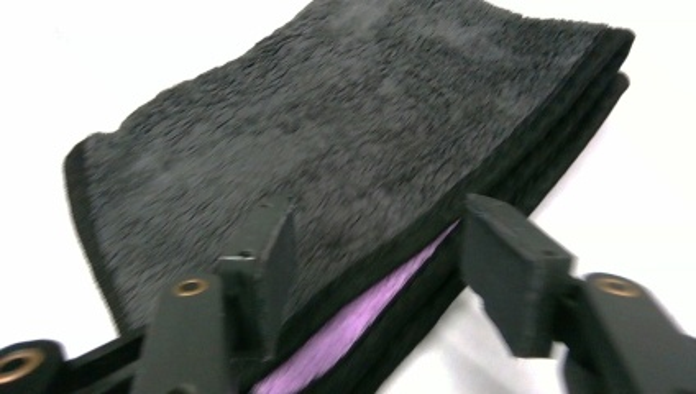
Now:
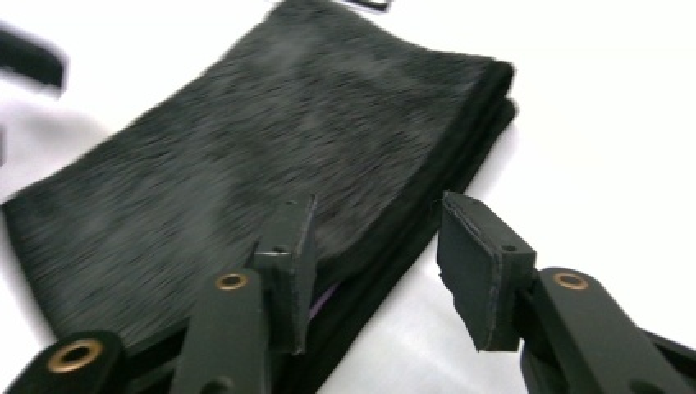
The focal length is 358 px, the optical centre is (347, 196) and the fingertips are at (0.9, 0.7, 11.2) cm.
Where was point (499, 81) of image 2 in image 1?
[614, 51]
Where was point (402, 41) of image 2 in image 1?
[495, 7]
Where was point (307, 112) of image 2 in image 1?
[386, 76]
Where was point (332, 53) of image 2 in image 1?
[414, 16]
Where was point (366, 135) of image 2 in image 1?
[450, 104]
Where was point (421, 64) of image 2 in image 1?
[515, 33]
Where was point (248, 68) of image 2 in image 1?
[322, 33]
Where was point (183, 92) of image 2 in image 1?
[253, 53]
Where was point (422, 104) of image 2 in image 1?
[516, 75]
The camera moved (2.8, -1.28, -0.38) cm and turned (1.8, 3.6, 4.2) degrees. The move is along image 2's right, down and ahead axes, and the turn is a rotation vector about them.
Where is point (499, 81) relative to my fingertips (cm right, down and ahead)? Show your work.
Match in image 1: (614, 51)
Lens distortion: small
Corrected for the turn = (614, 51) rotated by (-1.8, -3.6, -4.2) degrees = (567, 52)
Shift in x = 567 - 499 = 68 px
Pixels from centre = 567 - 347 = 220 px
Depth = (focal length * move right - pixels from centre * move ahead) / shift = (358 * 2.8 - 220 * (-0.38)) / 68 = (1002.4 - (-83.6)) / 68 = 1086 / 68 = 16.0 cm
Right of the camera = (x - centre x) * depth / focal length = (499 - 347) * 16.0 / 358 = 6.8 cm
Down from the camera = (y - centre y) * depth / focal length = (81 - 196) * 16.0 / 358 = -5.1 cm
Offset = (right, down, depth) - fingertips = (6.8, -5.1, 16.0) - (0.9, 0.7, 11.2) = (5.9, -5.8, 4.8) cm
Would closing now pinch that exact spot? no
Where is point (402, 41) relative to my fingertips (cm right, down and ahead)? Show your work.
Match in image 1: (495, 7)
Lens distortion: small
Corrected for the turn = (495, 7) rotated by (-1.8, -3.6, -4.2) degrees = (454, 16)
Shift in x = 454 - 402 = 52 px
Pixels from centre = 454 - 347 = 107 px
Depth = (focal length * move right - pixels from centre * move ahead) / shift = (358 * 2.8 - 107 * (-0.38)) / 52 = (1002.4 - (-40.66)) / 52 = 1043.06 / 52 = 20.1 cm
Right of the camera = (x - centre x) * depth / focal length = (402 - 347) * 20.1 / 358 = 3.1 cm
Down from the camera = (y - centre y) * depth / focal length = (41 - 196) * 20.1 / 358 = -8.7 cm
Offset = (right, down, depth) - fingertips = (3.1, -8.7, 20.1) - (0.9, 0.7, 11.2) = (2.2, -9.4, 8.9) cm
Would closing now pinch that exact spot? no
